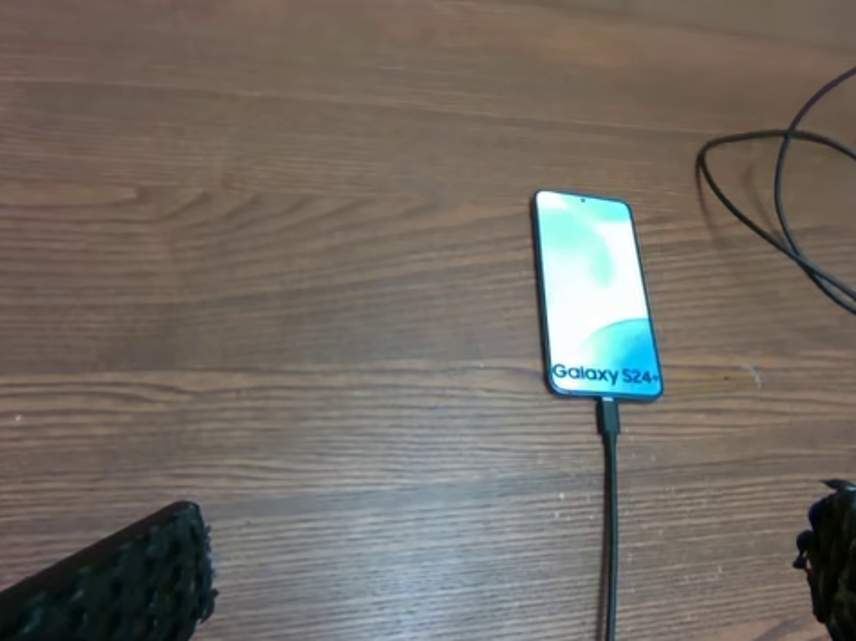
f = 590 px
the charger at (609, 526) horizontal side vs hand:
right
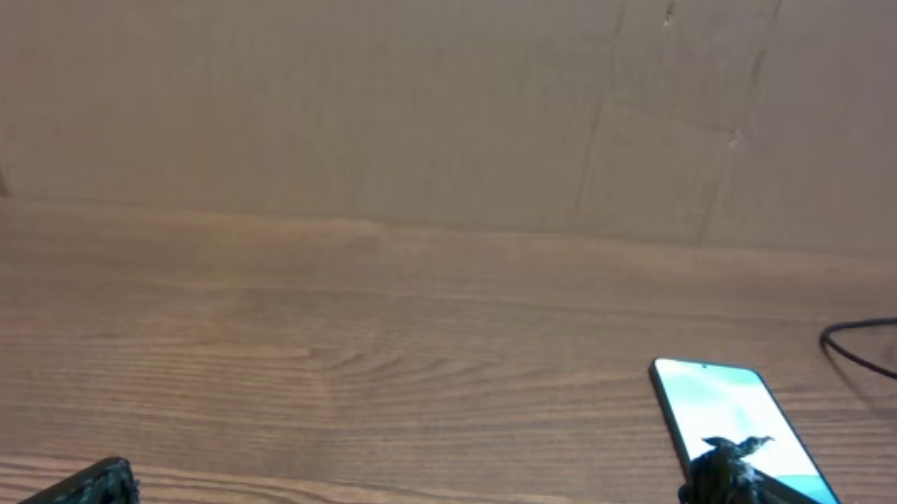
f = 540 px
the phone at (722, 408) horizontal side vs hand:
right
